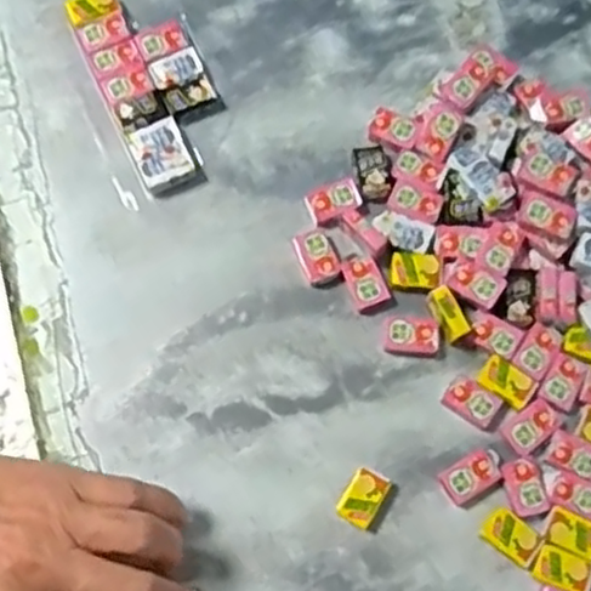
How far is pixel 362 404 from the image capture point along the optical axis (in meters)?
0.40

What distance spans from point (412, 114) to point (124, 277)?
6.79 inches

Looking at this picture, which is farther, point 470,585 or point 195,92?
point 195,92

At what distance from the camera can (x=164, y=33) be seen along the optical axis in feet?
1.50

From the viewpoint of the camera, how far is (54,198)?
17.15 inches

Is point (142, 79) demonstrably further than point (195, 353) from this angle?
Yes

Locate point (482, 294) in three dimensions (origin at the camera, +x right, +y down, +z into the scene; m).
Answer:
(0.090, 0.000, 0.403)

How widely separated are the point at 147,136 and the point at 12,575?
22.8 centimetres

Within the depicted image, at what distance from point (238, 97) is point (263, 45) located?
0.109ft

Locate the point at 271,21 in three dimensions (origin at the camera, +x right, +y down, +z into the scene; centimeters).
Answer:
(-1.3, -14.9, 46.9)

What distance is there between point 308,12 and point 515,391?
0.774 ft

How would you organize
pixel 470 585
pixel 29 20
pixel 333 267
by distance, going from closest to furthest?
pixel 470 585
pixel 333 267
pixel 29 20

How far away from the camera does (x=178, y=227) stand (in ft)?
1.42

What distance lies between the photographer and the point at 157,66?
451mm

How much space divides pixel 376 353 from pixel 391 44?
0.17 meters

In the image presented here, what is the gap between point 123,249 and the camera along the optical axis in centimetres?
42.8

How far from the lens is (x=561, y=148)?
1.412ft

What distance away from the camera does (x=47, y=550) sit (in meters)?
0.32

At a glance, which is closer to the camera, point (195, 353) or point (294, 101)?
point (195, 353)

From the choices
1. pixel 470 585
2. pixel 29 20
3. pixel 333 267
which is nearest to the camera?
pixel 470 585

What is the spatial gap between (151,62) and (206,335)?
0.498 feet

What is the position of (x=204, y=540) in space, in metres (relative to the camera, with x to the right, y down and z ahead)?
(-0.042, 0.114, 0.381)

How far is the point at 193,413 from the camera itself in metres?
0.40
